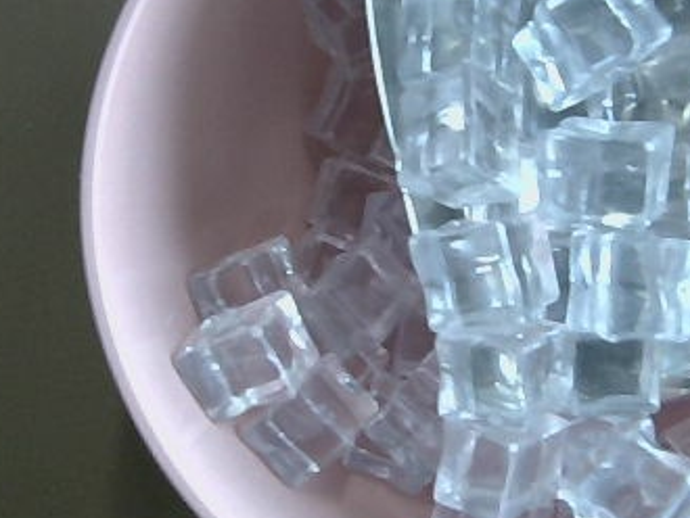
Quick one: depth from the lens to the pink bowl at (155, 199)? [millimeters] The distance from the camera to the pink bowl at (155, 199) is 225 millimeters.
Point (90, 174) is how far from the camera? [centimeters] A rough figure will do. Relative to the camera, point (90, 174) sits at a depth of 20 centimeters.
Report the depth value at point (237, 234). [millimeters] In this image, the depth of point (237, 234) is roughly 265 millimeters.
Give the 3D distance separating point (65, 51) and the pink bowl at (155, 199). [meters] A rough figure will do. The distance from point (65, 51) to the pink bowl at (155, 199) is 0.10 meters.
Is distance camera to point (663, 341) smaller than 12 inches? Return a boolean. true
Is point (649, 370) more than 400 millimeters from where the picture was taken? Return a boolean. false
